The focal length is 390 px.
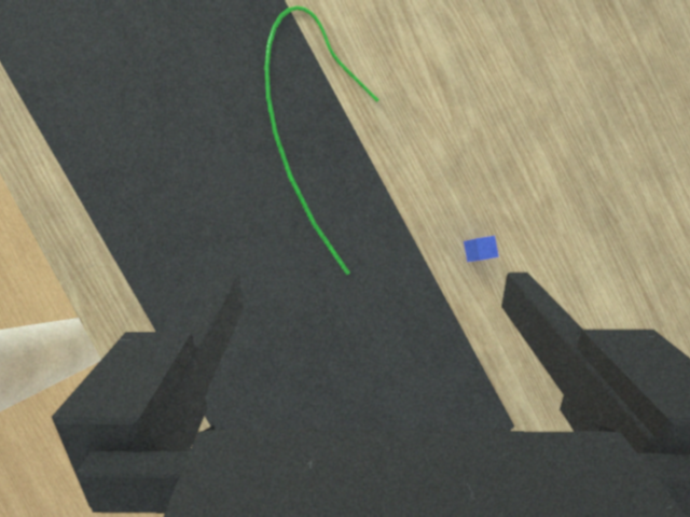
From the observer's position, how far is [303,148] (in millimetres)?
409

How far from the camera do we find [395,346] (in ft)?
1.37

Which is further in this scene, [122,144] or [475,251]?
[475,251]

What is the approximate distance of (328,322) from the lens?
15.75 inches

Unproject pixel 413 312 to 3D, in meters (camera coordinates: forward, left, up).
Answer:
(0.427, -0.074, -0.059)

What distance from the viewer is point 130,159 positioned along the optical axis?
362mm

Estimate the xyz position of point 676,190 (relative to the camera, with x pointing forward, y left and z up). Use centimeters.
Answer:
(55.0, -45.0, 9.2)

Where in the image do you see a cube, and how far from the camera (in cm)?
(481, 249), 43.0 cm

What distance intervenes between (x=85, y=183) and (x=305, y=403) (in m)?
0.29

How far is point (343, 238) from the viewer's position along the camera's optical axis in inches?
16.24

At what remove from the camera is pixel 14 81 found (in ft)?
1.12

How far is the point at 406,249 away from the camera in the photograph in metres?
0.43

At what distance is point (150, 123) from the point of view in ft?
1.21

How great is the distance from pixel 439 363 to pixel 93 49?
46.5 cm

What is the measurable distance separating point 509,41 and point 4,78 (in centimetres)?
54.1

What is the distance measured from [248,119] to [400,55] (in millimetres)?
193
